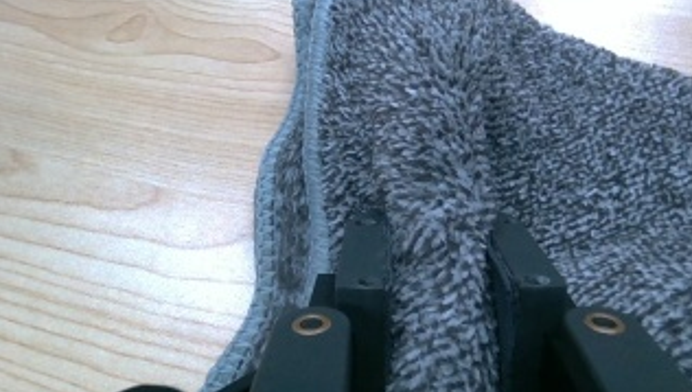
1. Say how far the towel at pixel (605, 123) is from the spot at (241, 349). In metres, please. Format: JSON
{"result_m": 0.086}
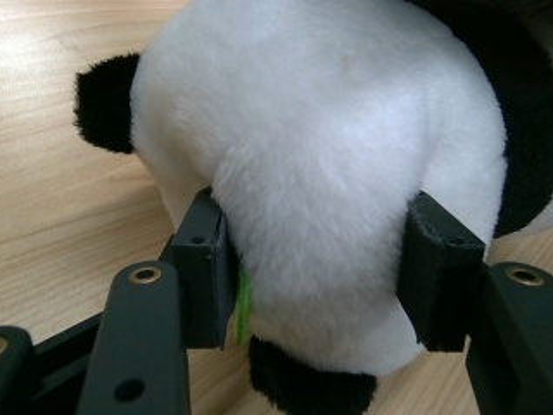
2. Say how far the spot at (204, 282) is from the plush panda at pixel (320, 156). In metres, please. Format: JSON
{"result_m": 0.041}
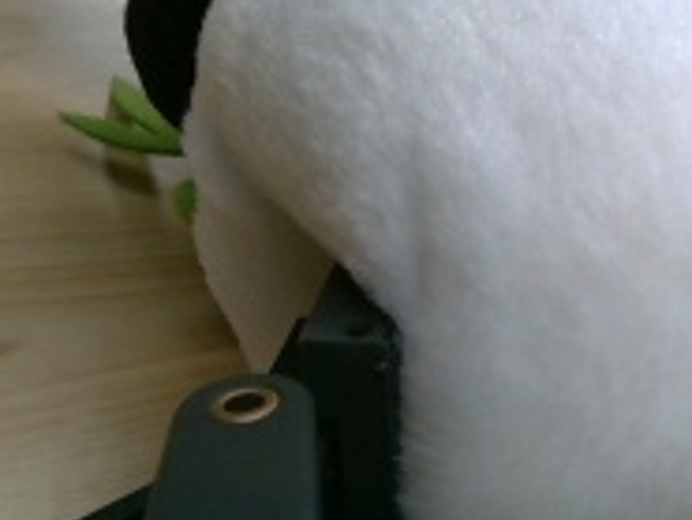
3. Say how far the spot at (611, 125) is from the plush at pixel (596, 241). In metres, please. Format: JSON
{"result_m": 0.011}
